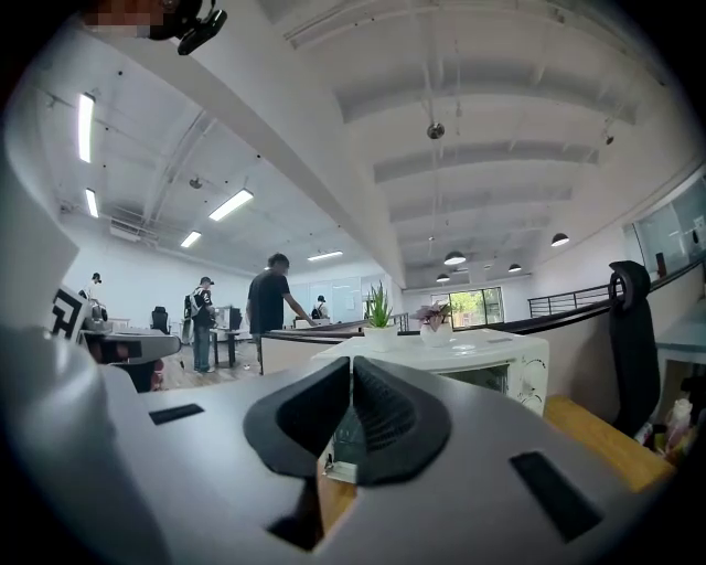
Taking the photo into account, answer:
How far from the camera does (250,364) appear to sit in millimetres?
2942

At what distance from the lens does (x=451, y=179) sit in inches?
112.54

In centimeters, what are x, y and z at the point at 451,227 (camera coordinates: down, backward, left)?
(-144.7, -439.4, -290.3)

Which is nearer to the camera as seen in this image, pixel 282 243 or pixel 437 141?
pixel 437 141

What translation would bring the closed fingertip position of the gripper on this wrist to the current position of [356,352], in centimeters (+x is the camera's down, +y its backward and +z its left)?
(8.4, -18.0, -1.4)

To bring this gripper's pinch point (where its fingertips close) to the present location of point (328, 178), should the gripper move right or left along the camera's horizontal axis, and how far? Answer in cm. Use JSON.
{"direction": "left", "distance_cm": 21.5}

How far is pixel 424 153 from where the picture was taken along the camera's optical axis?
241.2cm

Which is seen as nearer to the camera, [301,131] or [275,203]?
[301,131]

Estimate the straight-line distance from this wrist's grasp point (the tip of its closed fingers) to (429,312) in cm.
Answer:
22.8

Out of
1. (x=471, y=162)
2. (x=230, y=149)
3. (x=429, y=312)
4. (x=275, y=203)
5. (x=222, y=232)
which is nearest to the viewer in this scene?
(x=429, y=312)

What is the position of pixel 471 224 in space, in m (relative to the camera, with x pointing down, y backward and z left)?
(-1.530, -4.155, -3.455)

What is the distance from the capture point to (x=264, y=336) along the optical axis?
2.471 ft

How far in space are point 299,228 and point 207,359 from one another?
13.193ft

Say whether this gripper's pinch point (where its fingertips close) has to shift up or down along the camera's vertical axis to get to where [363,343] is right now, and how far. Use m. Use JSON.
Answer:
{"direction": "down", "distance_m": 0.102}

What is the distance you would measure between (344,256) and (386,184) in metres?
2.99

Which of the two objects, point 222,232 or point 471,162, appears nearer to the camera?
point 471,162

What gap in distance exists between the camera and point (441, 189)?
3171 millimetres

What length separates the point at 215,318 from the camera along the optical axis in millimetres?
2717

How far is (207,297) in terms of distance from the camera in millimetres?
2622

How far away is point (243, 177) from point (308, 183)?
8.344 feet

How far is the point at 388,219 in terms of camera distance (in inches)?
161.45

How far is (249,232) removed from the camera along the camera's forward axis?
4635 millimetres

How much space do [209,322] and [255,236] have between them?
3.26 meters

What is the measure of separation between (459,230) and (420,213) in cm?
163.4

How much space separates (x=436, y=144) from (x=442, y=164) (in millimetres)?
485

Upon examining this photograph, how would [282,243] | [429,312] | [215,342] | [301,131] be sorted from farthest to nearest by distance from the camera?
[282,243] → [215,342] → [301,131] → [429,312]

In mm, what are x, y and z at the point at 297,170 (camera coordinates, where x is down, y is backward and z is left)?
(-802, -1099, 418)
